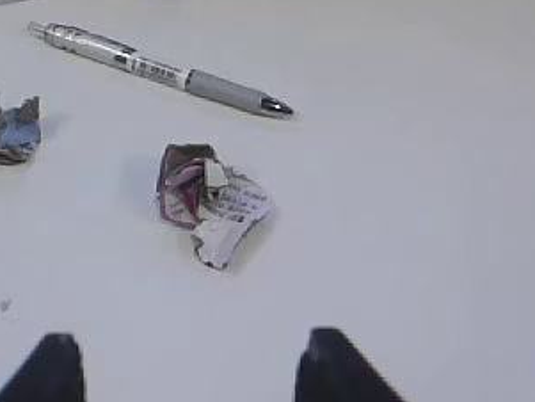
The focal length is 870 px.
(1) In the actual world, the pen seen at (70, 38) is how far from the small paper wad seen at (208, 198)?
Solution: 0.131 m
(2) If you measured the small paper wad seen at (208, 198) with a tape, what would you get along its longest side?
Solution: 0.049 m
(3) I'm trying to figure out if the pen seen at (70, 38) or the small paper wad seen at (208, 198) is closer to the camera. Which?
Solution: the small paper wad
